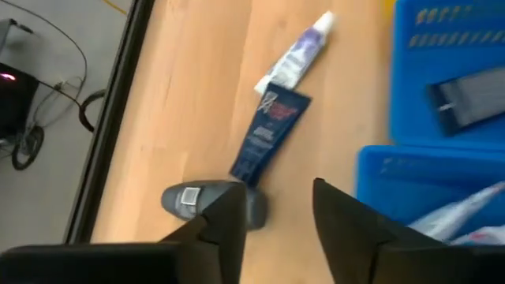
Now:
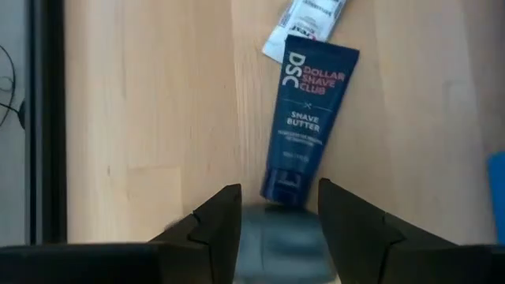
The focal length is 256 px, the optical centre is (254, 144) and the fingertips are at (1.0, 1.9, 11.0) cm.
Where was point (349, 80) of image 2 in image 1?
[301, 114]
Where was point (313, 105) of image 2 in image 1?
[273, 125]
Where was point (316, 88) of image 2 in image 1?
[277, 115]
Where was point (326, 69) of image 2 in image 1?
[287, 105]
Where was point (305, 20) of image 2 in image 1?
[281, 74]
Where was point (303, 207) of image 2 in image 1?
[254, 185]
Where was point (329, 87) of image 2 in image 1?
[286, 116]
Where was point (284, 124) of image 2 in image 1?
[252, 132]
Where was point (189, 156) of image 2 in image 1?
[195, 145]
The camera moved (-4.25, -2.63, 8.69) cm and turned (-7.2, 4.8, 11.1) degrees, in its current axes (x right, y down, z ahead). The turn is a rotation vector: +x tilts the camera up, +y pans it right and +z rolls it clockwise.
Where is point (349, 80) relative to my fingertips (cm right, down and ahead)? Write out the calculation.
In image 1: (301, 114)
Lens distortion: small
Corrected for the turn = (301, 114) rotated by (7.2, -4.8, -11.1) degrees = (270, 75)
Parallax in x = 270 - 349 = -79 px
Pixels from centre = 270 - 254 = 16 px
Depth = (focal length · move right - pixels from centre · move ahead) / parallax = (256 · (-4.25) - 16 · 8.69) / (-79) = (-1088 - 139.04) / (-79) = -1227.04 / (-79) = 15.5 cm
Right of the camera = (x - centre x) · depth / focal length = (349 - 254) · 15.5 / 256 = 5.8 cm
Down from the camera = (y - centre y) · depth / focal length = (80 - 144) · 15.5 / 256 = -3.9 cm
Offset = (right, down, depth) - fingertips = (5.8, -3.9, 15.5) - (1.0, 1.9, 11.0) = (4.8, -5.8, 4.5) cm
Is that point where the fingertips would close? no
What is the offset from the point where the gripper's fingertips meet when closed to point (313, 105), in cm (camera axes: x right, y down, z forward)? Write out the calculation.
In image 1: (273, 125)
Lens distortion: small
Corrected for the turn = (273, 125) rotated by (7.2, -4.8, -11.1) degrees = (245, 91)
Parallax in x = 245 - 313 = -68 px
Pixels from centre = 245 - 254 = -9 px
Depth = (focal length · move right - pixels from centre · move ahead) / parallax = (256 · (-4.25) - (-9) · 8.69) / (-68) = (-1088 - (-78.21)) / (-68) = -1009.79 / (-68) = 14.8 cm
Right of the camera = (x - centre x) · depth / focal length = (313 - 254) · 14.8 / 256 = 3.4 cm
Down from the camera = (y - centre y) · depth / focal length = (105 - 144) · 14.8 / 256 = -2.3 cm
Offset = (right, down, depth) - fingertips = (3.4, -2.3, 14.8) - (1.0, 1.9, 11.0) = (2.4, -4.2, 3.8) cm
Is that point where the fingertips would close? no
